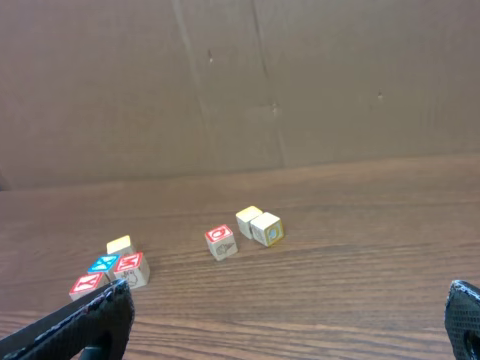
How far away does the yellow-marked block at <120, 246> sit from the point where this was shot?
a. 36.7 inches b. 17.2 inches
b.
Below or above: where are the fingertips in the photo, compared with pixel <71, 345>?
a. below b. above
b.
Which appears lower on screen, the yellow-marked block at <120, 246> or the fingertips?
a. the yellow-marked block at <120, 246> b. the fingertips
b.
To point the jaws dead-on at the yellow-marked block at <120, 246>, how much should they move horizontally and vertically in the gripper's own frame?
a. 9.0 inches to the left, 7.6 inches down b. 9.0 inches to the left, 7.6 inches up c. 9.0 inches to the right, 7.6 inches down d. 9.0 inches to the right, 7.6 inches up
a.
